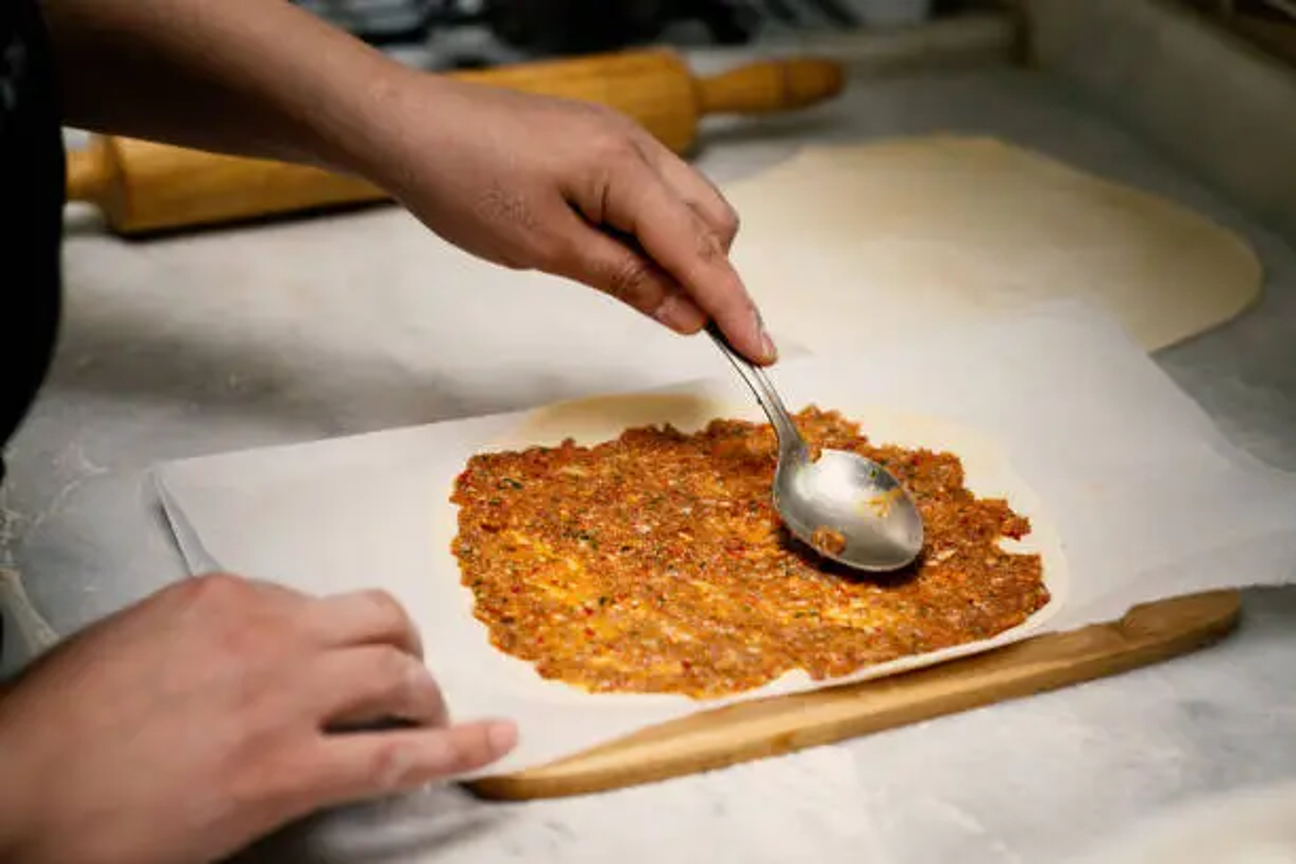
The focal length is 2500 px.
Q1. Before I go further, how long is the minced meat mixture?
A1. About 234 millimetres.

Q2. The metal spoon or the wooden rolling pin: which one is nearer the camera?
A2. The metal spoon.

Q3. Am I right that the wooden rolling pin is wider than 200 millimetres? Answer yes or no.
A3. No.

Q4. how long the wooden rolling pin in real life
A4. About 393 millimetres.

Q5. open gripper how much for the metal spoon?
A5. About 43 millimetres.

